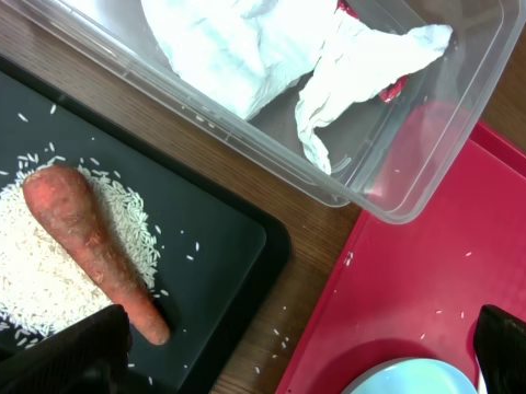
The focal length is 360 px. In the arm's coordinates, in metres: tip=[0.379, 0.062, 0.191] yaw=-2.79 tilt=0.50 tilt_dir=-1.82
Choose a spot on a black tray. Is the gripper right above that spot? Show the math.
Black tray: pixel (218, 285)
Spot straight below the gripper: (230, 227)
Offset right in the image ~ -0.009 m
Offset up in the image ~ -0.047 m
Image right, in the arm's axes = (cos(yaw), sin(yaw)) = (cos(-2.79), sin(-2.79)) = (-0.939, -0.344)
Image up, in the arm's axes = (-sin(yaw), cos(yaw)) = (0.344, -0.939)
Move = offset right * image right + offset up * image up = -0.009 * (-0.939, -0.344) + (-0.047) * (0.344, -0.939) = (-0.008, 0.047) m
Target = tip + move = (0.379, 0.062) + (-0.008, 0.047) = (0.371, 0.109) m
Distance to move = sqrt((-0.008)**2 + 0.047**2) = 0.048 m
Lined up (within 0.02 m)? 0.048 >= 0.02, so no
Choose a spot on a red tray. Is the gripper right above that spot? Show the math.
Red tray: pixel (500, 246)
Spot straight below the gripper: (230, 227)
Offset right in the image ~ 0.279 m
Offset up in the image ~ -0.028 m
Image right, in the arm's axes = (cos(yaw), sin(yaw)) = (cos(-2.79), sin(-2.79)) = (-0.939, -0.344)
Image up, in the arm's axes = (-sin(yaw), cos(yaw)) = (0.344, -0.939)
Move = offset right * image right + offset up * image up = 0.279 * (-0.939, -0.344) + (-0.028) * (0.344, -0.939) = (-0.272, -0.070) m
Target = tip + move = (0.379, 0.062) + (-0.272, -0.070) = (0.107, -0.008) m
Distance to move = sqrt((-0.272)**2 + (-0.070)**2) = 0.281 m
Lined up (within 0.02 m)? 0.281 >= 0.02, so no
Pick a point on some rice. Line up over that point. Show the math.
Rice: pixel (39, 291)
Spot straight below the gripper: (230, 227)
Offset right in the image ~ -0.133 m
Offset up in the image ~ -0.042 m
Image right, in the arm's axes = (cos(yaw), sin(yaw)) = (cos(-2.79), sin(-2.79)) = (-0.939, -0.344)
Image up, in the arm's axes = (-sin(yaw), cos(yaw)) = (0.344, -0.939)
Move = offset right * image right + offset up * image up = -0.133 * (-0.939, -0.344) + (-0.042) * (0.344, -0.939) = (0.110, 0.085) m
Target = tip + move = (0.379, 0.062) + (0.110, 0.085) = (0.489, 0.147) m
Distance to move = sqrt(0.110**2 + 0.085**2) = 0.139 m
Lined up before moving (within 0.02 m)? 0.139 >= 0.02, so no
